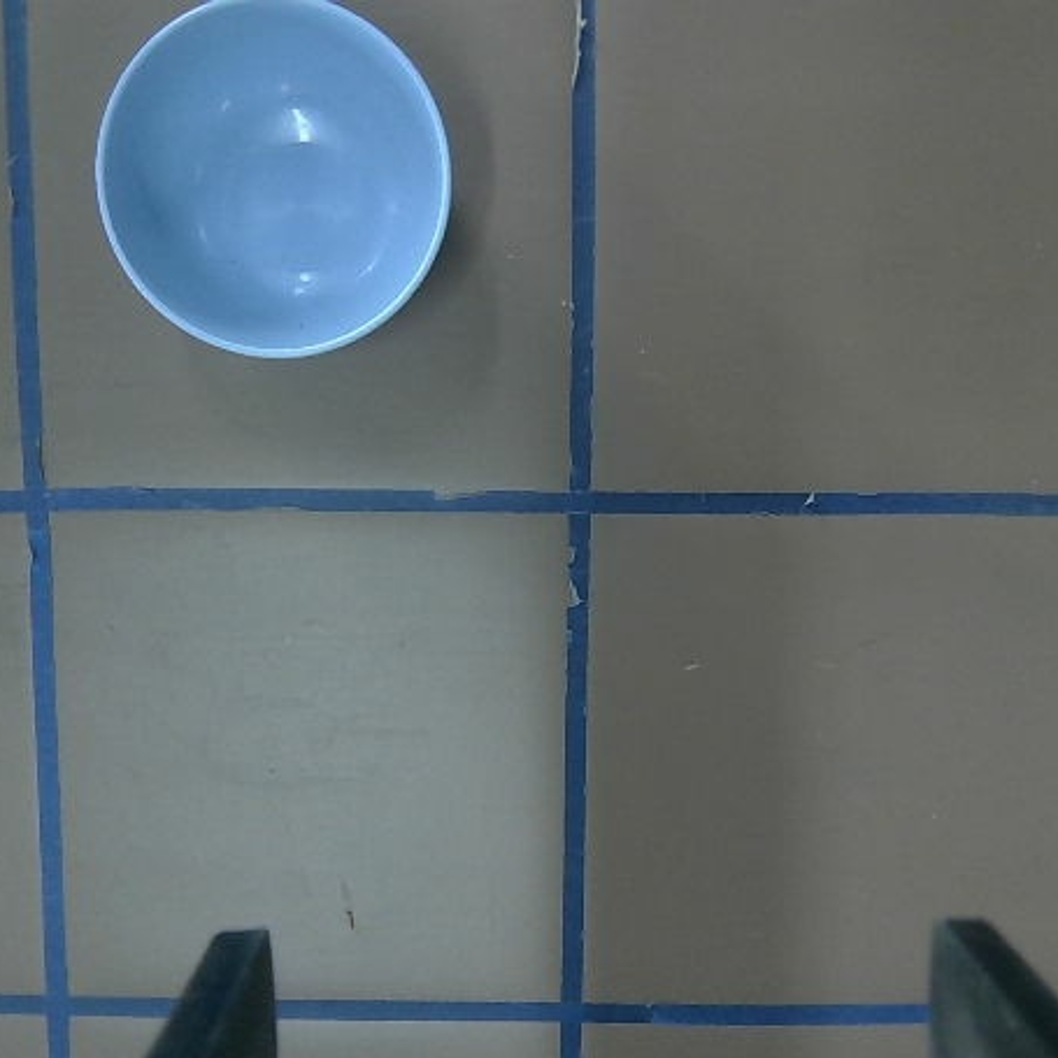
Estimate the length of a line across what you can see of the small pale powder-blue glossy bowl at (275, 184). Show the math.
True size ~ 13.4 cm
Edges: (96, 179), (449, 179)
Size in pixels = 449 - 96 = 353 px
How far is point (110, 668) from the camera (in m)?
0.490
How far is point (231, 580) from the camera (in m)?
0.485
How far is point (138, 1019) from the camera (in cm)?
51.0
